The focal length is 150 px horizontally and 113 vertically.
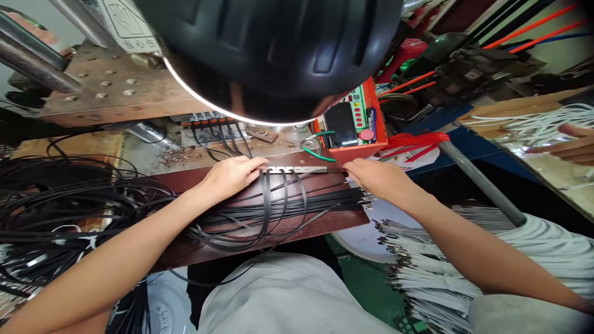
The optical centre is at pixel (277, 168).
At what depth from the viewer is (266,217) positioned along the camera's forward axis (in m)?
0.202

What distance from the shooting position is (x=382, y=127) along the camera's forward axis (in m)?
0.412

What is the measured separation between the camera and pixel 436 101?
1.742ft

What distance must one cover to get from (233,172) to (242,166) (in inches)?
0.70

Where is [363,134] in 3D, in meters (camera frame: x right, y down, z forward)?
(0.240, -0.125, 0.407)

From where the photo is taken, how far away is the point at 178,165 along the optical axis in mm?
329

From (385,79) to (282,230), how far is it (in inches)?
78.76

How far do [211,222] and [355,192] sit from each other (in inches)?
11.58

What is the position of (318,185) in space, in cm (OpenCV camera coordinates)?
(8.8, 4.9, 31.5)

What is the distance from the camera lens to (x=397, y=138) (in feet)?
1.456

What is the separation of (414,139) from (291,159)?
1.185 feet

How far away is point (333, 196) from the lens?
300mm

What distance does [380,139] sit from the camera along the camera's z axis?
0.430 metres

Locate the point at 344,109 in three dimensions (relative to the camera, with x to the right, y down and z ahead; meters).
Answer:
(0.183, -0.215, 0.400)

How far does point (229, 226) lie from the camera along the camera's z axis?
10.76 inches

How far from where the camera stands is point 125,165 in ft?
1.031

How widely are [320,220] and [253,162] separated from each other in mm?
197

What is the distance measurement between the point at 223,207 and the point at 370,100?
536 millimetres
